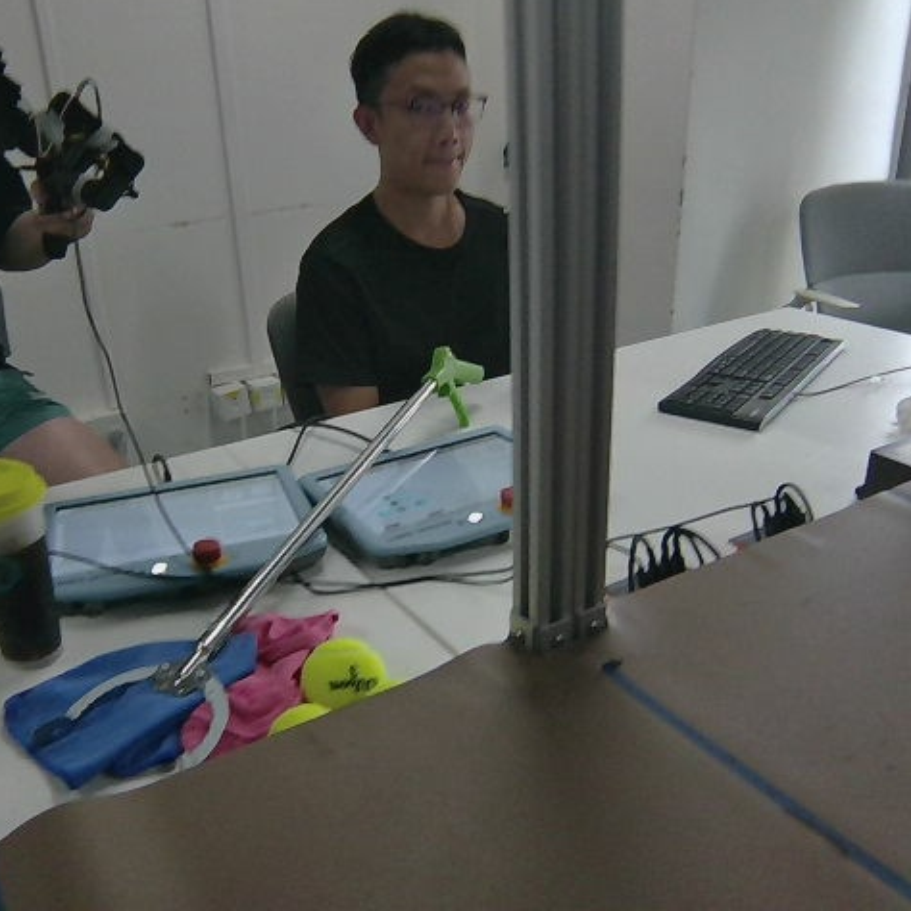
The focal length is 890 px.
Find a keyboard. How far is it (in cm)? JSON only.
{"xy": [763, 371], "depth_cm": 138.1}
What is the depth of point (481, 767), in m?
0.532
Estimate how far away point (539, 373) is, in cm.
53.6
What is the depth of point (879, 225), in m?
2.371
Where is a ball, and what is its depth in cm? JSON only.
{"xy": [344, 671], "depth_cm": 70.0}
